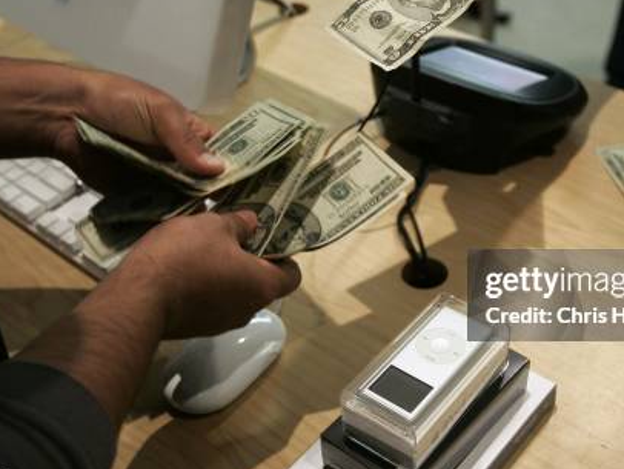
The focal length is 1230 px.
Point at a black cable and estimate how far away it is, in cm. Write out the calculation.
Pixel: (411, 216)
Edge pixels: (412, 260), (423, 159)
Size in pixels = √((423 - 412)² + (260 - 159)²) = 102 px
Physical size ≈ 8.1 cm
Distance from the camera = focal length · physical size / size in pixels = 1230 · 8.1 / 102 = 97.7 cm
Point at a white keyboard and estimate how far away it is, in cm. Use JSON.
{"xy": [34, 199], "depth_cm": 98.8}
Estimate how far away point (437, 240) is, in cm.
96.3
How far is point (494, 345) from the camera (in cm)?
78.5
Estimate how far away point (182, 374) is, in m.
0.85
